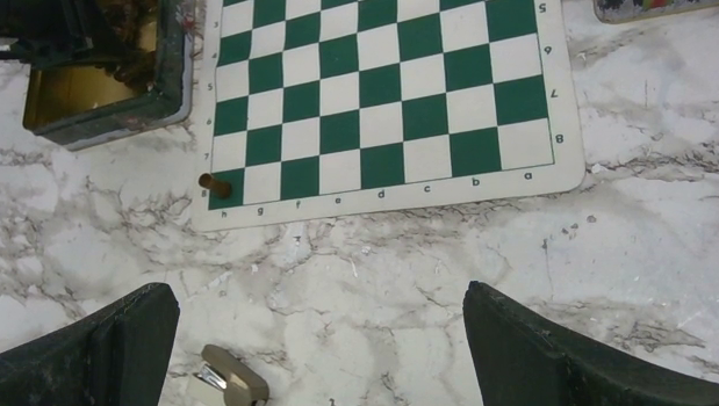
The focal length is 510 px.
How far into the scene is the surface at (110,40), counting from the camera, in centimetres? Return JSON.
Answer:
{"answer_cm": 50.1}
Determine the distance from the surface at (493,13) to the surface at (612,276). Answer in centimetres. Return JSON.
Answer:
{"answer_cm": 22.9}
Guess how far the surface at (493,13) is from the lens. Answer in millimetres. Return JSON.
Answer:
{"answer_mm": 426}
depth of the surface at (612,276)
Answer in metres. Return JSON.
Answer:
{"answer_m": 0.342}
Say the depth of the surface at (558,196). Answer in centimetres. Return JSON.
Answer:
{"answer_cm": 36.9}
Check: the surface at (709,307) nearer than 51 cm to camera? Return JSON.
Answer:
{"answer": true}
